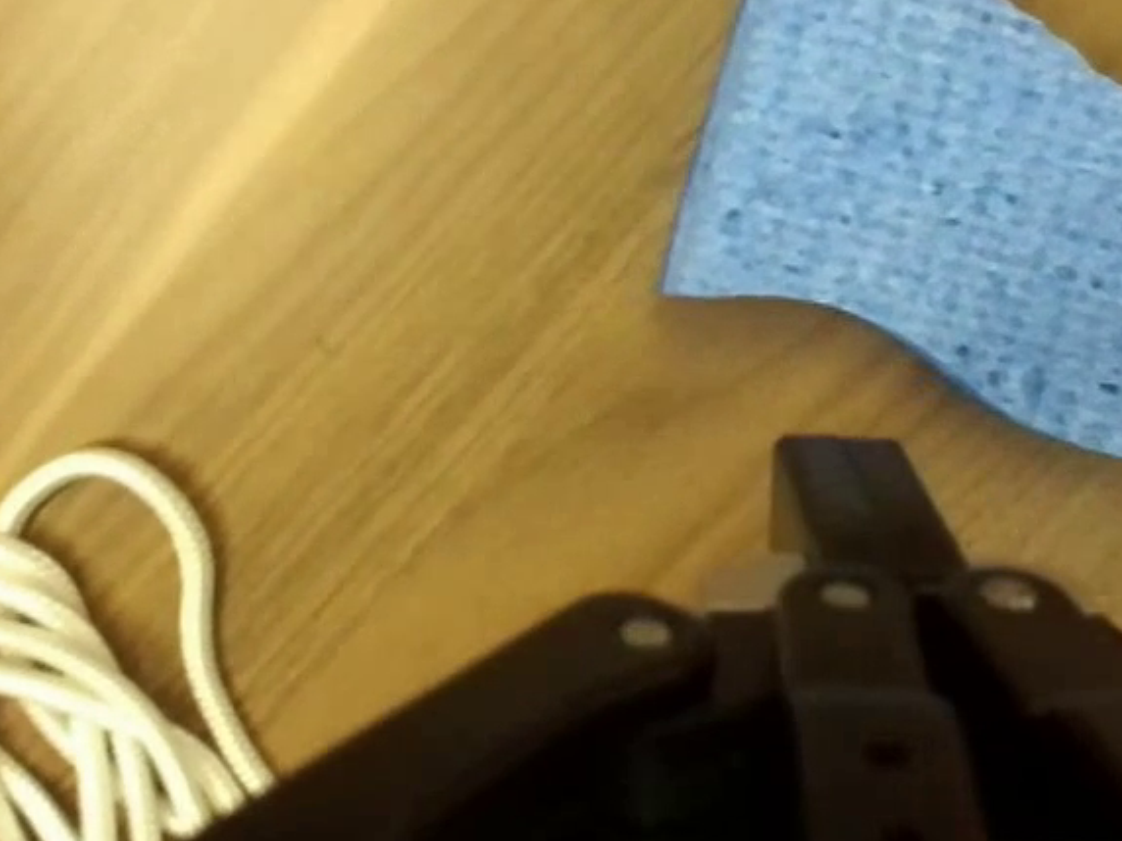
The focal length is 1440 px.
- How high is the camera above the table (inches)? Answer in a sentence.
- It's 11.1 in up.
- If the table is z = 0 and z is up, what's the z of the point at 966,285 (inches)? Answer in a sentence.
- It's 0.7 in up.
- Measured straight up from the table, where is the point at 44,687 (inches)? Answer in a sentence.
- It's 0.6 in up.
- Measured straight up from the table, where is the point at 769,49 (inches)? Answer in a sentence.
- Its height is 1.0 in.
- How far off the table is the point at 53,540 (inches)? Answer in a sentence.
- Its height is 0.0 in.
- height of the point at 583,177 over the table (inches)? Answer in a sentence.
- Its height is 0.0 in.
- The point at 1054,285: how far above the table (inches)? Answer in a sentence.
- Its height is 0.7 in.
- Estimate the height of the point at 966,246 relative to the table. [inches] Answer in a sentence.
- Its height is 0.7 in.
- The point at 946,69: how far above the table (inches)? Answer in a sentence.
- It's 0.9 in up.
